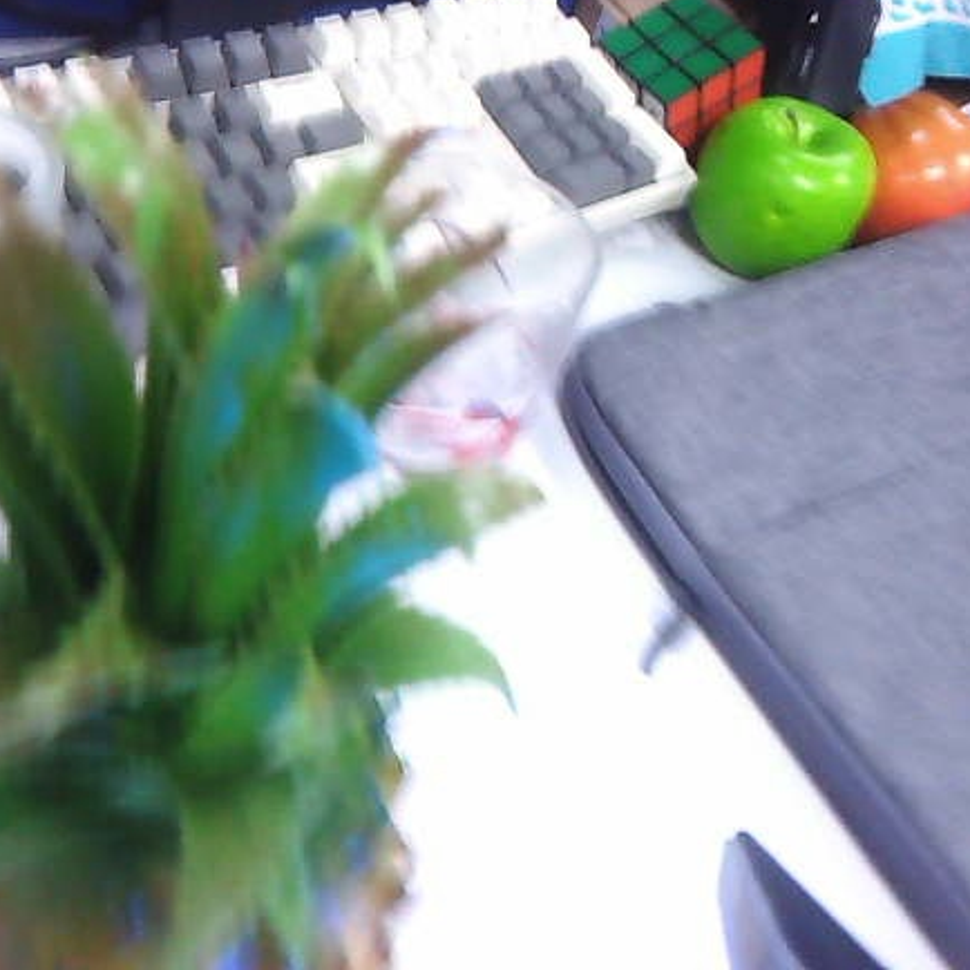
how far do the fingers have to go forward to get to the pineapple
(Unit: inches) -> 1.4 inches
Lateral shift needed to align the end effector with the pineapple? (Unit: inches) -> left by 1.2 inches
